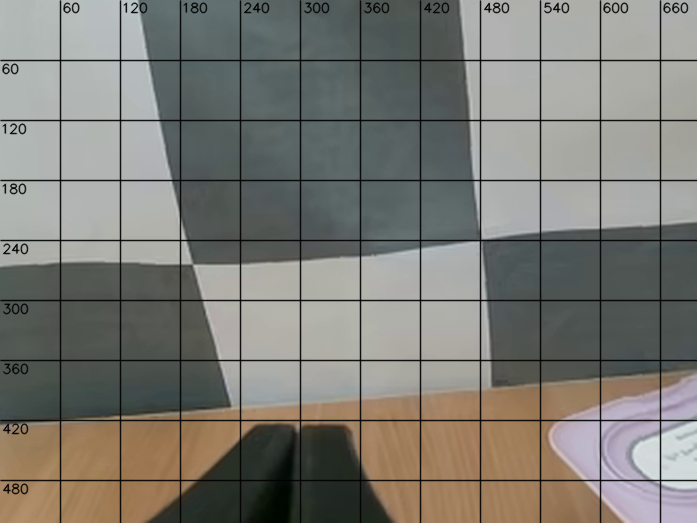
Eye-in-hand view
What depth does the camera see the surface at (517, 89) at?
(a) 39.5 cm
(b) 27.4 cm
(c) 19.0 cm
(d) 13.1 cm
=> (a) 39.5 cm
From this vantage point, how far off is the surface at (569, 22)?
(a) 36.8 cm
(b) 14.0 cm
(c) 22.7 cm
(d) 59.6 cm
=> (a) 36.8 cm
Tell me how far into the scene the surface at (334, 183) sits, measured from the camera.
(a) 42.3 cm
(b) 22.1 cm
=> (a) 42.3 cm
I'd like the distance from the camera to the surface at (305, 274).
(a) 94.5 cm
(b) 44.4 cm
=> (b) 44.4 cm
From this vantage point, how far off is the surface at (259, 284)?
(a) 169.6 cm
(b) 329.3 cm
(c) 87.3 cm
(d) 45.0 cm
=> (d) 45.0 cm
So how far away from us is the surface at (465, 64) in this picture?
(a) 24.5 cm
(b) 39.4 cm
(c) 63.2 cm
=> (b) 39.4 cm
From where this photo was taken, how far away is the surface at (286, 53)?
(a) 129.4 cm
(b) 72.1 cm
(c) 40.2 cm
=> (c) 40.2 cm
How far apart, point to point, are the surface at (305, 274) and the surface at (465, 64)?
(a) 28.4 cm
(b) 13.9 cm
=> (b) 13.9 cm
